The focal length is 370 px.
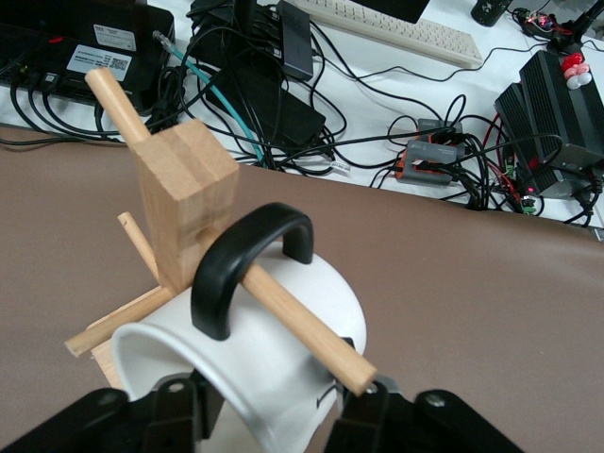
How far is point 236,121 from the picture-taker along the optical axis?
58.1 centimetres

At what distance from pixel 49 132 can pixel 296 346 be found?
0.505m

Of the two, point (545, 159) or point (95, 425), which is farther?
point (545, 159)

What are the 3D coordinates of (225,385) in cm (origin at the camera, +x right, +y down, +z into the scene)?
(-2.6, 5.1, 11.9)

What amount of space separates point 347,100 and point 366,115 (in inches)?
1.80

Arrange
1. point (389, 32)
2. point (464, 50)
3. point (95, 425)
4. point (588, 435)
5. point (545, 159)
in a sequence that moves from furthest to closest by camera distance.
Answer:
point (464, 50)
point (389, 32)
point (545, 159)
point (588, 435)
point (95, 425)

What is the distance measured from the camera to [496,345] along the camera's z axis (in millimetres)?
513

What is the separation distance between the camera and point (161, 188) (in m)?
0.113

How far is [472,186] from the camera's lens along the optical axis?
1.940 feet

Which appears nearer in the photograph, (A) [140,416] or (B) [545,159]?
(A) [140,416]

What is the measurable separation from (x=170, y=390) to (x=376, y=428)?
6.5cm

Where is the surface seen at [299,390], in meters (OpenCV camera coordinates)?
(-0.002, 0.058, 0.133)

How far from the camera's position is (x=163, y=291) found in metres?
0.196

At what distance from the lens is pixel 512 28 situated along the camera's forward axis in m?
0.985

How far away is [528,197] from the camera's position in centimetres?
67.1

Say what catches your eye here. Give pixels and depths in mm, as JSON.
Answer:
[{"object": "peg", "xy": [304, 327], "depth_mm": 113}, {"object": "handle", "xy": [247, 263], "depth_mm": 119}, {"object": "rack post", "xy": [184, 195], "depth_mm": 112}]

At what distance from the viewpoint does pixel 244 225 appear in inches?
4.91

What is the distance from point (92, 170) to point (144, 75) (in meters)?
0.162
